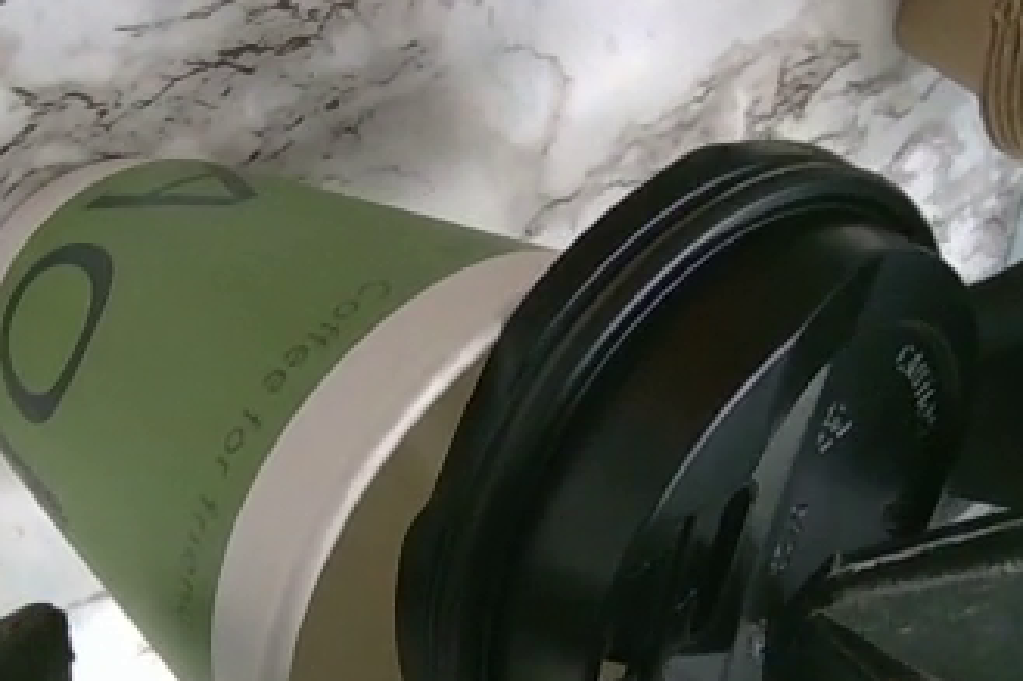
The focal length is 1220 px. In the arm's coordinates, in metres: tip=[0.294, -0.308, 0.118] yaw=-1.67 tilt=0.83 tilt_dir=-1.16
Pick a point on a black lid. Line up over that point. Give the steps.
Black lid: pixel (710, 511)
Where the gripper would land: (416, 634)
Gap right in the picture ≈ 0.018 m
Gap up in the picture ≈ 0.022 m
Picture right, in the arm's axes = (cos(yaw), sin(yaw)) = (cos(-1.67), sin(-1.67)) = (-0.099, -0.995)
Picture up, in the arm's axes = (-sin(yaw), cos(yaw)) = (0.995, -0.099)
Move = gap right * picture right + gap up * picture up = 0.018 * (-0.099, -0.995) + 0.022 * (0.995, -0.099) = (0.020, -0.020) m
Target = tip + move = (0.294, -0.308) + (0.020, -0.020) = (0.314, -0.328) m
Distance to move = sqrt(0.020^2 + (-0.020)^2) = 0.028 m
Already lined up (within 0.02 m)? 0.028 >= 0.02, so no
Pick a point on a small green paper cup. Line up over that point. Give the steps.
Small green paper cup: pixel (228, 393)
Where the gripper would land: (416, 634)
Gap right in the picture ≈ -0.009 m
Gap up in the picture ≈ 0.027 m
Picture right, in the arm's axes = (cos(yaw), sin(yaw)) = (cos(-1.67), sin(-1.67)) = (-0.099, -0.995)
Picture up, in the arm's axes = (-sin(yaw), cos(yaw)) = (0.995, -0.099)
Move = gap right * picture right + gap up * picture up = -0.009 * (-0.099, -0.995) + 0.027 * (0.995, -0.099) = (0.028, 0.006) m
Target = tip + move = (0.294, -0.308) + (0.028, 0.006) = (0.322, -0.302) m
Distance to move = sqrt(0.028^2 + 0.006^2) = 0.029 m
Already lined up (within 0.02 m)? 0.029 >= 0.02, so no
